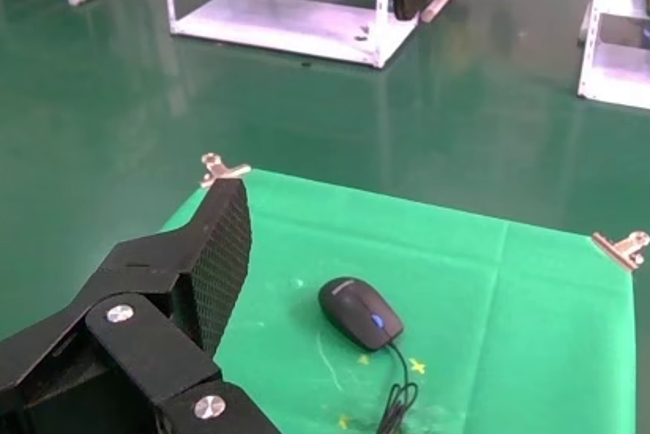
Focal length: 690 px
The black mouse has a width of 2.0 inches.
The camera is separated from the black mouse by 27.2 inches.
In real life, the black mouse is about 3.4 inches long.
